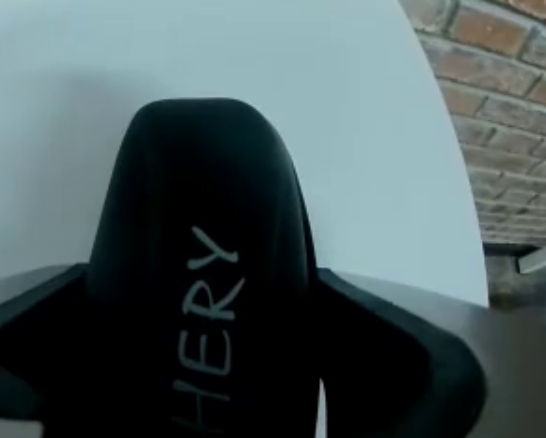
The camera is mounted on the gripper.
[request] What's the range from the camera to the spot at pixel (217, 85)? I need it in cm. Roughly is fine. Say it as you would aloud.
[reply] sixteen centimetres
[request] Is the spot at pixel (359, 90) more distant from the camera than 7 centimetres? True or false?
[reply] true
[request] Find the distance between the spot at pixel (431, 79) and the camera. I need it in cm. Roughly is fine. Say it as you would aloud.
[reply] eighteen centimetres
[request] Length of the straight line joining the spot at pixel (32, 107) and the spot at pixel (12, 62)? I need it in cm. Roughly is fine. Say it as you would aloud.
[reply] eight centimetres
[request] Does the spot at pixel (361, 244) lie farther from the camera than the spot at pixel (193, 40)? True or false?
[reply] false
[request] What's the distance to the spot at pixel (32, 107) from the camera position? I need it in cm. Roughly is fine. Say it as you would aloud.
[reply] fourteen centimetres
